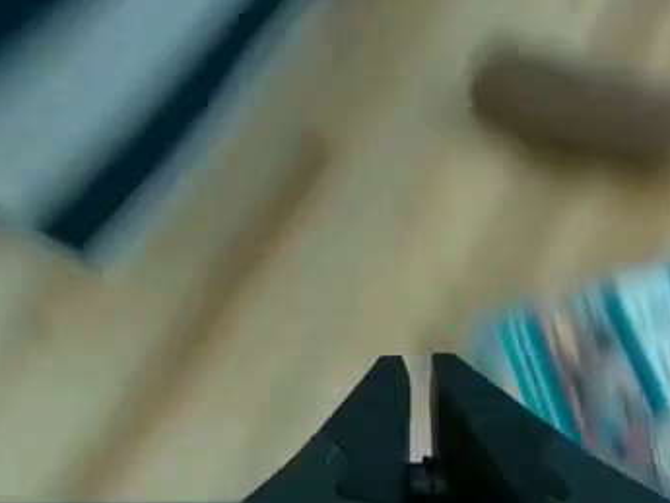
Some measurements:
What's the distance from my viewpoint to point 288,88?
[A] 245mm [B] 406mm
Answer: B
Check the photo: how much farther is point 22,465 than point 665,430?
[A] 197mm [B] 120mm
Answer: B
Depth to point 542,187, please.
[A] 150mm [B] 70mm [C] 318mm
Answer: C
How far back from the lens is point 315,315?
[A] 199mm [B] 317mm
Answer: B
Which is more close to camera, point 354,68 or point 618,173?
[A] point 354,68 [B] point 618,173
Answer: B
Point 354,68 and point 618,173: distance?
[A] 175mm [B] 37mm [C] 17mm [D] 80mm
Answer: A
